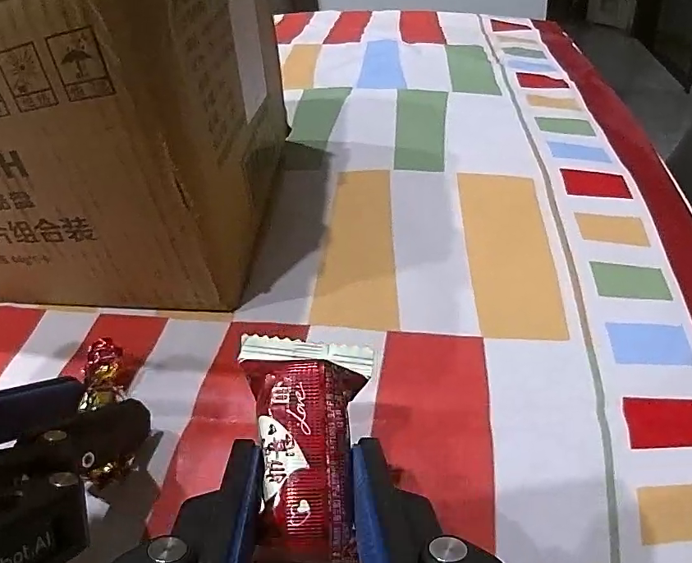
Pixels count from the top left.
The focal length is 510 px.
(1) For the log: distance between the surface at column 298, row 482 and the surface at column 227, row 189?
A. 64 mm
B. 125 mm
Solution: B.
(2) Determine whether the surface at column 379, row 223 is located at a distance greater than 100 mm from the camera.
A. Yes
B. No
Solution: A.
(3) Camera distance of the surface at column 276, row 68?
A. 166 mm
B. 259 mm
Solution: B.
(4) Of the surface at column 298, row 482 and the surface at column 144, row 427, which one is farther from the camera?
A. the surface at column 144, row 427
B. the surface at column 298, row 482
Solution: A.
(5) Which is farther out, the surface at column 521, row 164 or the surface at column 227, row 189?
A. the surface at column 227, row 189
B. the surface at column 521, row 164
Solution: B.
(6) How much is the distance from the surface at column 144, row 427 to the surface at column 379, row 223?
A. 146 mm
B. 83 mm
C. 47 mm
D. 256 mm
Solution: A.
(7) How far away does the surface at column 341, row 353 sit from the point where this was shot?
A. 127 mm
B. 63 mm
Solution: A.
